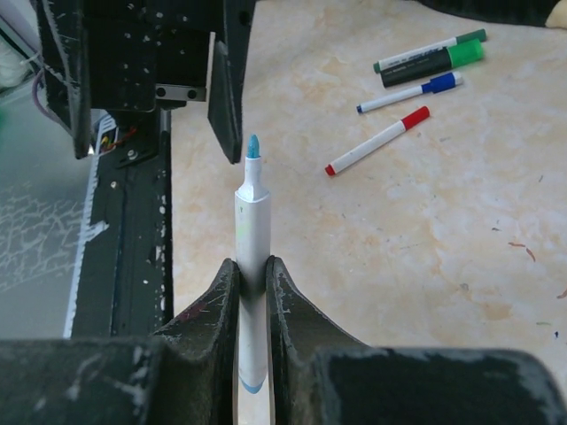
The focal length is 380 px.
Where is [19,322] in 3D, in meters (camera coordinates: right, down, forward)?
(-0.316, 0.132, 0.440)

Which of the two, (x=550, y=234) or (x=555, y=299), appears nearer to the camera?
(x=555, y=299)

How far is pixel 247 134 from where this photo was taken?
0.489 meters

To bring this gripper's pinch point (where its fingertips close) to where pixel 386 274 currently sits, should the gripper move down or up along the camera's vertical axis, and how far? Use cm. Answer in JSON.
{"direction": "down", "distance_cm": 3.2}

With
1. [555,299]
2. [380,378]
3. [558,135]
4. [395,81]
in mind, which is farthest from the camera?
[395,81]

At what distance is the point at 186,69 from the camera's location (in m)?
0.244

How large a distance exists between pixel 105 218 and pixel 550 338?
0.475 metres

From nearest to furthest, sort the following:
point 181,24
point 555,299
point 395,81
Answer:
1. point 181,24
2. point 555,299
3. point 395,81

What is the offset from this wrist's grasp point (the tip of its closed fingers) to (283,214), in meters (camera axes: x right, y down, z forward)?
(0.010, -0.019, 0.256)

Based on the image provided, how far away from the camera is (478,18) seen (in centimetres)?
45.6

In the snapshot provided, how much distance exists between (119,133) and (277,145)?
27.0 centimetres

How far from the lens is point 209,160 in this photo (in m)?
0.489

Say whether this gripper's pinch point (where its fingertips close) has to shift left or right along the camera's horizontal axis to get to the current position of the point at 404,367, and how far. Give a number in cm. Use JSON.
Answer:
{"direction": "right", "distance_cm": 2.1}

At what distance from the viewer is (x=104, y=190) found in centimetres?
51.8

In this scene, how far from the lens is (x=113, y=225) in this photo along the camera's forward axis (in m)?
0.475

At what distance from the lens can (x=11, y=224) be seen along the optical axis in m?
0.553

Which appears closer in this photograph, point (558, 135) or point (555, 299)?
point (555, 299)

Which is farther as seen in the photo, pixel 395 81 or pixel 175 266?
pixel 395 81

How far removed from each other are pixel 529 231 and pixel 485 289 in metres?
0.062

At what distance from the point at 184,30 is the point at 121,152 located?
1.189 feet

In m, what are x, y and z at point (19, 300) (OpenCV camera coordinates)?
(-0.332, 0.111, 0.461)

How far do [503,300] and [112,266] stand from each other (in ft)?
1.294

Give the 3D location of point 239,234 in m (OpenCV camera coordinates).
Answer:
(-0.015, 0.007, 0.132)

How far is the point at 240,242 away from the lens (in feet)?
0.435

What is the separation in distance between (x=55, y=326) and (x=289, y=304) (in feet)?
1.408

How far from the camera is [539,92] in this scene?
14.91 inches

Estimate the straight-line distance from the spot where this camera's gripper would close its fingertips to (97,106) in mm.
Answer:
151
